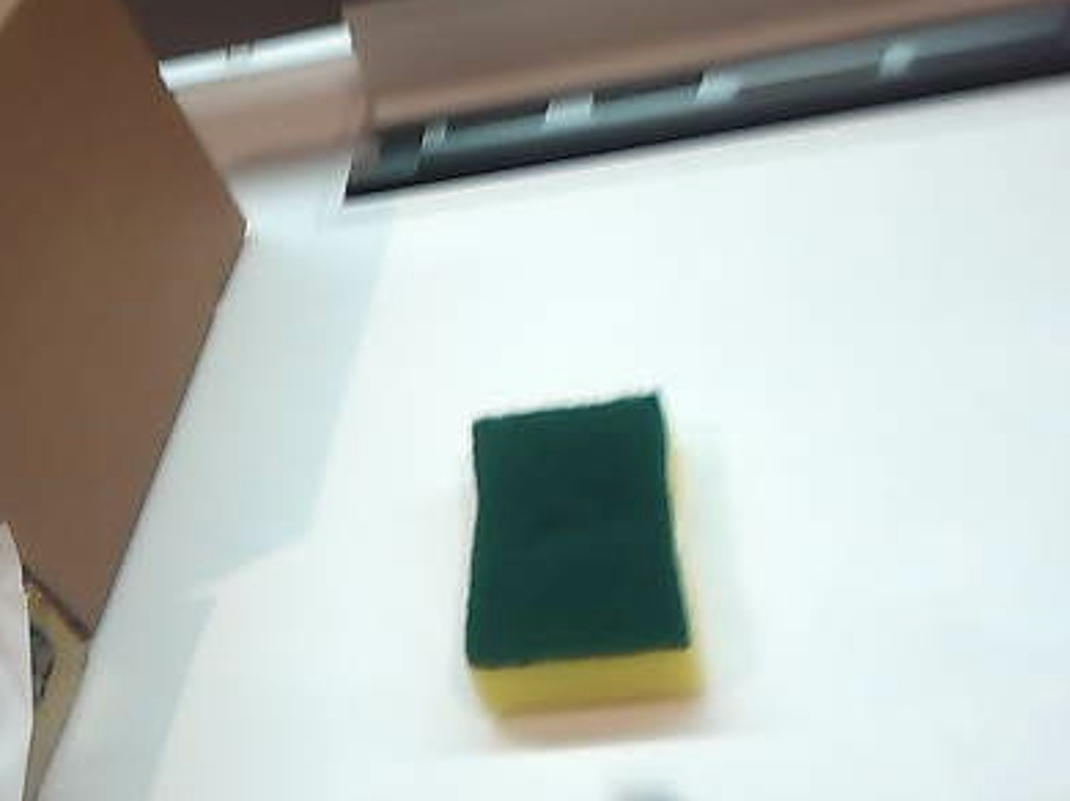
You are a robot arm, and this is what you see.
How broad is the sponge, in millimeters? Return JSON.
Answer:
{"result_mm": 65}
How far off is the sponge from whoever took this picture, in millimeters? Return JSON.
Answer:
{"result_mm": 392}
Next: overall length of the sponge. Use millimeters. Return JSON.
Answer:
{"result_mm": 104}
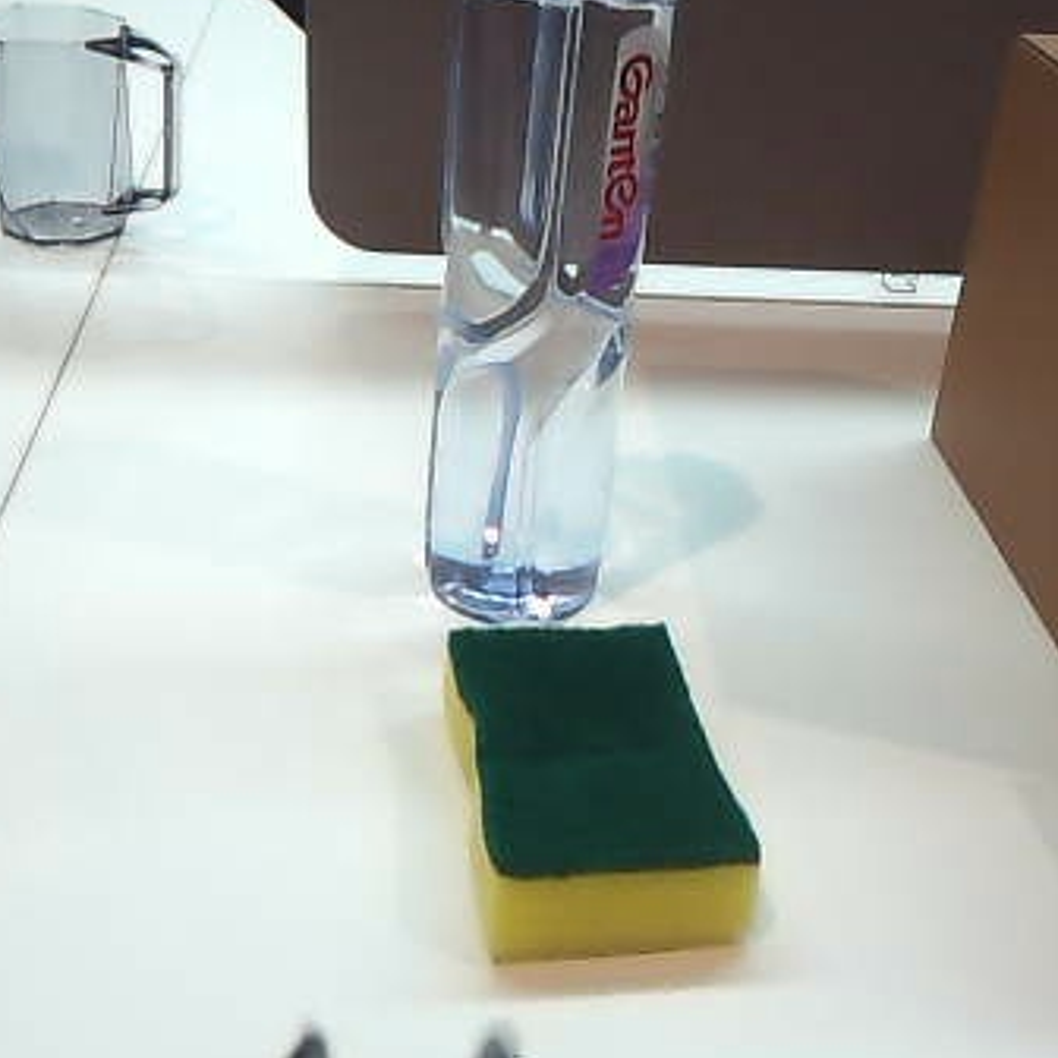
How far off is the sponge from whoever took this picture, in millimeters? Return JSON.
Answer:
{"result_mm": 359}
